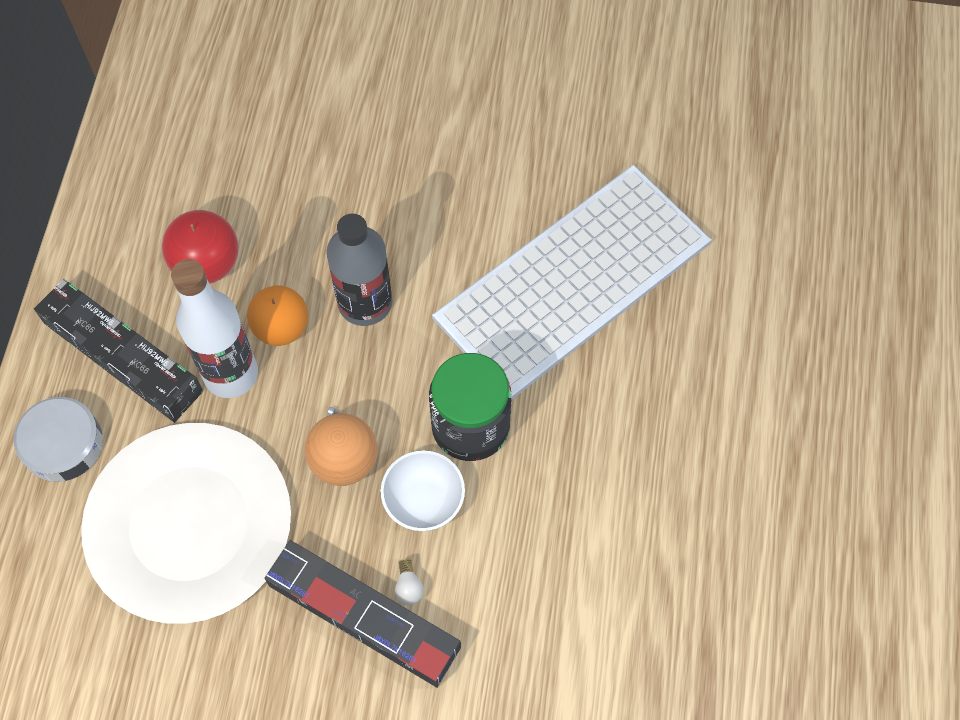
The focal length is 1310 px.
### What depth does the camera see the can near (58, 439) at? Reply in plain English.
The camera sees the can near (58, 439) at a depth of 1.35m.

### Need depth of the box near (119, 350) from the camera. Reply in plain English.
The distance between the lens and the box near (119, 350) is 1.39m.

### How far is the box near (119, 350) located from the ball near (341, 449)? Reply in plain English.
From the box near (119, 350) to the ball near (341, 449) it is 0.28m.

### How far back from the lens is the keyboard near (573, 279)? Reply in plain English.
From the lens, the keyboard near (573, 279) is about 1.45m away.

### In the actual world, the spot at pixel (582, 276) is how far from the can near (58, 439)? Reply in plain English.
In the real scene, the spot at pixel (582, 276) and the can near (58, 439) are separated by 0.58m, point to point.

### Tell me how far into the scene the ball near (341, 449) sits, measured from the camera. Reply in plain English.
The camera sees the ball near (341, 449) at a depth of 1.31m.

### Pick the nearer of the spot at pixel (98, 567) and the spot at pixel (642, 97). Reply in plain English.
When the spot at pixel (98, 567) and the spot at pixel (642, 97) are compared by distance to the camera, the closer is the spot at pixel (98, 567).

